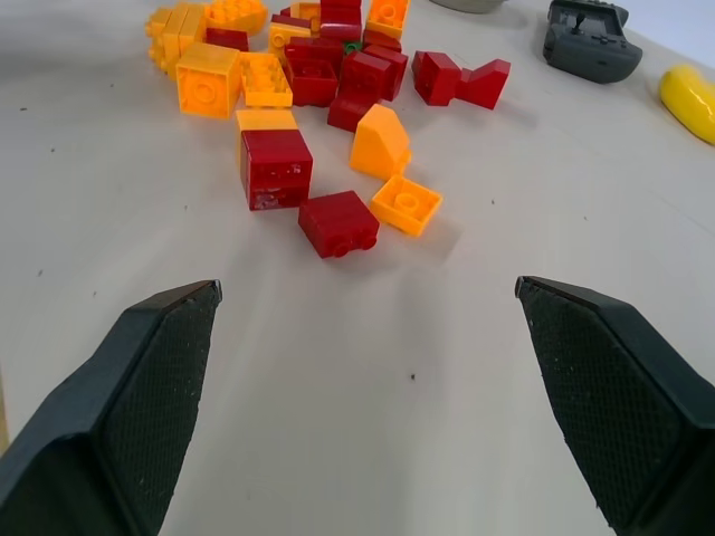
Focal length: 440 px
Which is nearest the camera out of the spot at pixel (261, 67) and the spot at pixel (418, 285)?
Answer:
spot at pixel (418, 285)
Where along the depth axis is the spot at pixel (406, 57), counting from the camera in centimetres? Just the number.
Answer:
33.3
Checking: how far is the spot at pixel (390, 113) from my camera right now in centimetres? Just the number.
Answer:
26.6
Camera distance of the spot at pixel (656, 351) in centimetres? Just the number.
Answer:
6.7
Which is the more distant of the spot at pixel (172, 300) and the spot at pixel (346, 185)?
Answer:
spot at pixel (346, 185)
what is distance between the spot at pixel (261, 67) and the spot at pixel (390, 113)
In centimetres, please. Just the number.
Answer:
10.9
